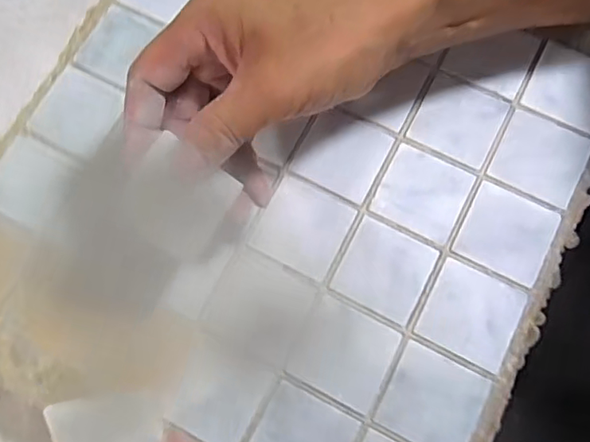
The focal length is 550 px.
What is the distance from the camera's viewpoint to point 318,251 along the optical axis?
0.310 m

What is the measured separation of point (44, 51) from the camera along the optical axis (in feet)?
1.279

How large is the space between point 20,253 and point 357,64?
0.215 meters

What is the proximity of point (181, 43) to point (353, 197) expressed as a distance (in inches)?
5.30

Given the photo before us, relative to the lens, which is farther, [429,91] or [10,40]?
[10,40]

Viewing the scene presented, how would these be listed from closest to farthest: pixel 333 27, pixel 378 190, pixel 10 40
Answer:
pixel 333 27 → pixel 378 190 → pixel 10 40

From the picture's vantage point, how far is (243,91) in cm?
23.7

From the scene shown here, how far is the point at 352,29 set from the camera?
0.233 meters

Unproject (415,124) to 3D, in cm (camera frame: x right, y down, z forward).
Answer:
(7.0, -5.7, 33.1)

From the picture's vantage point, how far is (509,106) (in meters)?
0.336

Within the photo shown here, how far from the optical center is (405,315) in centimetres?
30.4

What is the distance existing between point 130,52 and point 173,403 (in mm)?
211

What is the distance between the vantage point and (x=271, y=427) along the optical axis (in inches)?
11.21

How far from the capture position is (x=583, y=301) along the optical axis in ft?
1.273

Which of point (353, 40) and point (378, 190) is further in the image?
point (378, 190)

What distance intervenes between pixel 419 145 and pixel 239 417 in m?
0.185

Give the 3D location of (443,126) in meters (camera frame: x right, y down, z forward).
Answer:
(0.086, -0.056, 0.332)

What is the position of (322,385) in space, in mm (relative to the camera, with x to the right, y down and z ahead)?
(13, 88, 292)

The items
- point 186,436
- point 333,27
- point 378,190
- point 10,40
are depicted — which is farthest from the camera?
point 10,40

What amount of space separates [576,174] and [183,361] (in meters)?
0.246

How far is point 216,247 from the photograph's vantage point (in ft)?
1.004

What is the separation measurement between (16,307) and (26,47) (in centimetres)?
20.6

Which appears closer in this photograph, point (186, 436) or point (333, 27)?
point (333, 27)
